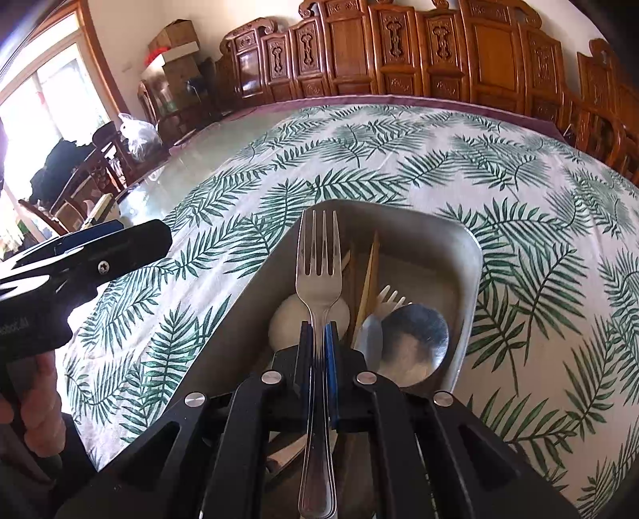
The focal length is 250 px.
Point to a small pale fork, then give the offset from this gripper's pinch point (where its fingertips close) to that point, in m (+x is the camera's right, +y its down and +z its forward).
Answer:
(383,307), offset (0.036, -0.015, 0.007)

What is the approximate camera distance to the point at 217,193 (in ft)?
1.114

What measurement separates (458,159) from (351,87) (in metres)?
1.038

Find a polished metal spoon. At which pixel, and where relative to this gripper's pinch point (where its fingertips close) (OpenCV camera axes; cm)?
(415, 339), offset (5.0, 0.0, -1.1)

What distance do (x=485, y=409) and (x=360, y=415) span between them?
0.106 meters

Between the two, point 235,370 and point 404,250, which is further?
point 404,250

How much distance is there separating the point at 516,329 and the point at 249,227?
0.272m

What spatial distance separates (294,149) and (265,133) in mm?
166

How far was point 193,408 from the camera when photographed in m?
0.060

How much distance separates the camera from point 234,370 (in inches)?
5.40

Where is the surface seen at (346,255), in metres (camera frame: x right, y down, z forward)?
(0.023, -0.011, 0.196)

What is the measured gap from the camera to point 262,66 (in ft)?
3.623

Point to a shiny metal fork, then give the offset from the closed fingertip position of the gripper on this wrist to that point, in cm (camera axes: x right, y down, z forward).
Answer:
(319, 289), offset (0.0, -2.5, 0.9)

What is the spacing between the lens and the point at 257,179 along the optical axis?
0.336 m

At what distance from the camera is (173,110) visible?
1.214 metres

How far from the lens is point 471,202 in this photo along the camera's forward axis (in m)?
0.213

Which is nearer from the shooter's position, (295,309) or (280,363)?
(280,363)

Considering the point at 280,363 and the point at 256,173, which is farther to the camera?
the point at 256,173

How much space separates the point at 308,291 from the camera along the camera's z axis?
0.453 ft

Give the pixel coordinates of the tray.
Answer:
(471, 280)

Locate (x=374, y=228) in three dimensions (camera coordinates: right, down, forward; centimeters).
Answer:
(4.0, -3.0, 17.2)
